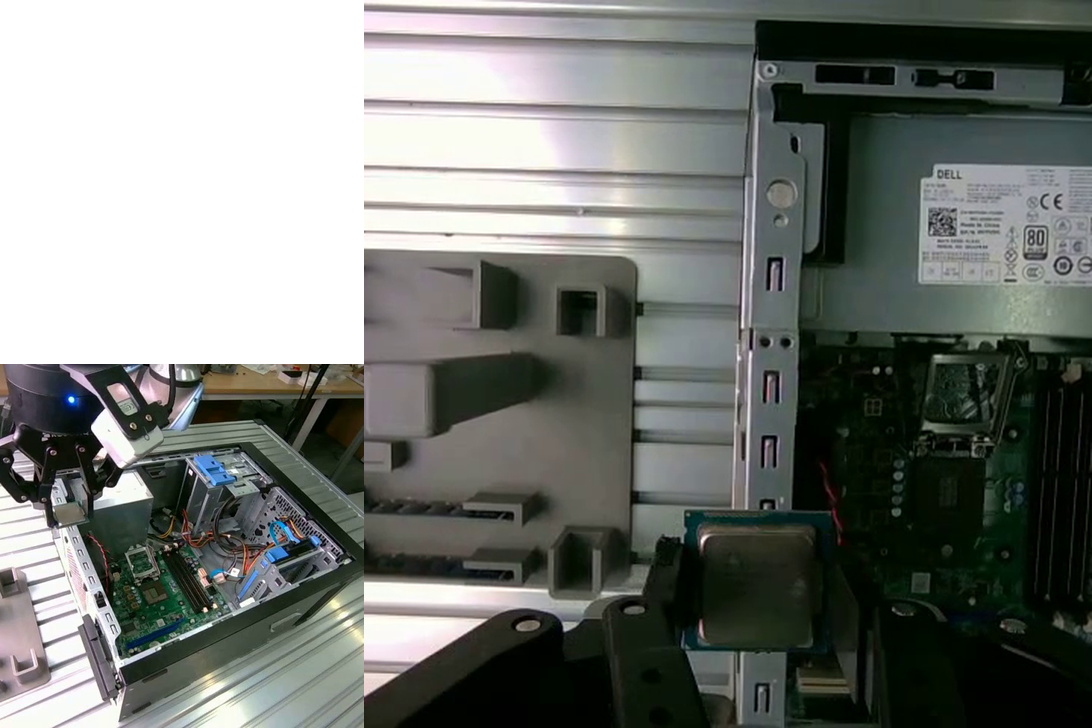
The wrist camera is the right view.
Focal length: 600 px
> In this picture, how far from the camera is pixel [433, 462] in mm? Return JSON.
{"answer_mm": 375}
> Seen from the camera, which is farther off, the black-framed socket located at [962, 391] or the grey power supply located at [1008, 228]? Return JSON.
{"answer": "black-framed socket"}
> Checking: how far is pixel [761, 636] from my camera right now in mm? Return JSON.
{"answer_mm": 153}
